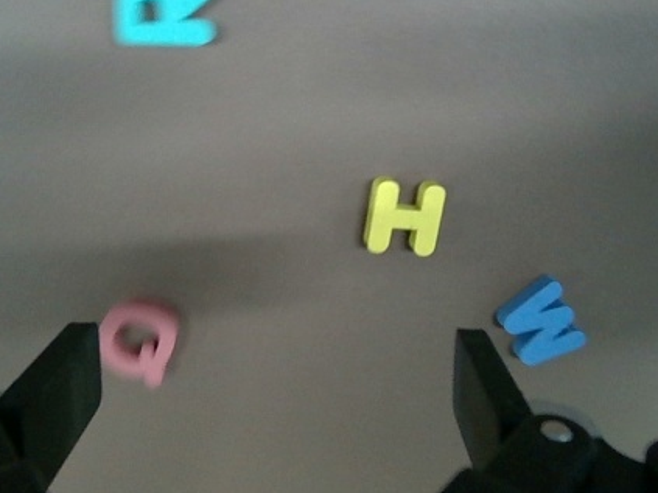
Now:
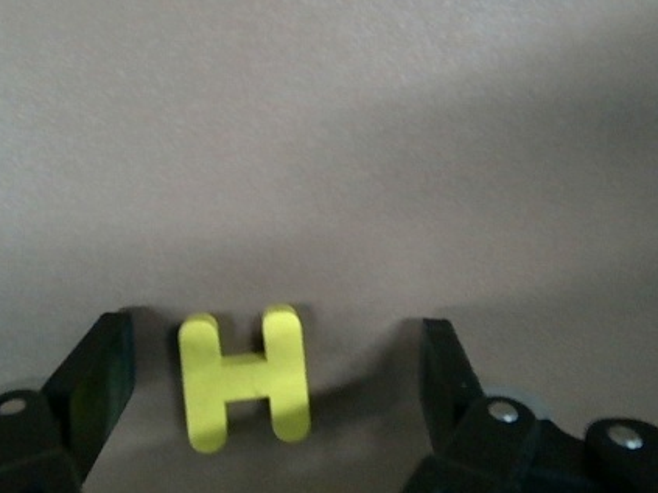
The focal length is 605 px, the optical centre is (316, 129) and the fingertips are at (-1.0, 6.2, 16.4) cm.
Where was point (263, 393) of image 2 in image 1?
[414, 227]
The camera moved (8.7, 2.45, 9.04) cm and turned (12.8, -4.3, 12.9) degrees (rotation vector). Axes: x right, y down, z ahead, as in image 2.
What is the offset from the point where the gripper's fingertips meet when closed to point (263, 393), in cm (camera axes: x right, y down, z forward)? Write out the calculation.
Match in image 1: (414, 227)
Lens distortion: small
Without the rotation = (414, 227) rotated by (-12.8, 4.3, -12.9) degrees = (506, 343)
Parallax in x = 506 - 263 = 243 px
Pixels from centre = 506 - 316 = 190 px
Depth = (focal length * move right - pixels from centre * move ahead) / parallax = (605 * 8.7 - 190 * 9.04) / 243 = (5263.5 - 1717.6) / 243 = 3545.9 / 243 = 14.6 cm
Right of the camera = (x - centre x) * depth / focal length = (263 - 316) * 14.6 / 605 = -1.3 cm
Down from the camera = (y - centre y) * depth / focal length = (393 - 129) * 14.6 / 605 = 6.4 cm
Offset = (right, down, depth) - fingertips = (-1.3, 6.4, 14.6) - (-1.0, 6.2, 16.4) = (-0.3, 0.2, -1.8) cm
Between the fingers? yes
